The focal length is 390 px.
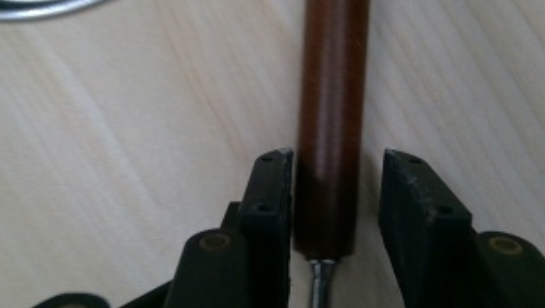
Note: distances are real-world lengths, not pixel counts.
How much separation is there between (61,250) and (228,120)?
65 millimetres

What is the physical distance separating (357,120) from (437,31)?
0.160ft

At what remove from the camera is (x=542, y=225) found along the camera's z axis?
0.373 ft

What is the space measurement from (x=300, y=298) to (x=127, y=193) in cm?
6.2

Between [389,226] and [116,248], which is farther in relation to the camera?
[116,248]

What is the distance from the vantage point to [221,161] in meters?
0.119

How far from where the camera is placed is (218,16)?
119 millimetres

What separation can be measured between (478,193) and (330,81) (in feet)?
0.206

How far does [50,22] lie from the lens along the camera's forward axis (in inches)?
4.79

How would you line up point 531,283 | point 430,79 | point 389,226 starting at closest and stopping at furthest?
1. point 531,283
2. point 389,226
3. point 430,79

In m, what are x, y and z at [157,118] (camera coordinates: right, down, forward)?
(-0.035, -0.011, 0.120)

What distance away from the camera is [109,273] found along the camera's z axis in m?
0.122

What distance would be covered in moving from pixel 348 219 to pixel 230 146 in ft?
0.148

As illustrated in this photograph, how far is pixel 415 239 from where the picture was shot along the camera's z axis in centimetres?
7.3

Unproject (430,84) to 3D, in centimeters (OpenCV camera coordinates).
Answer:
(4.8, -2.1, 11.5)

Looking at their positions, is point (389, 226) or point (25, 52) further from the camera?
point (25, 52)

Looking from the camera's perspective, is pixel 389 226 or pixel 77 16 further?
pixel 77 16

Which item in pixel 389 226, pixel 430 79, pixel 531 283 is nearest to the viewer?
pixel 531 283

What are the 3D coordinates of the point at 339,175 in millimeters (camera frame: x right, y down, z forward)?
(16, 5, 90)

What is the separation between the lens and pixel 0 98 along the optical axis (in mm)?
123

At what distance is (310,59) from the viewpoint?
9.7 cm

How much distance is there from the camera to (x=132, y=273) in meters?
0.121
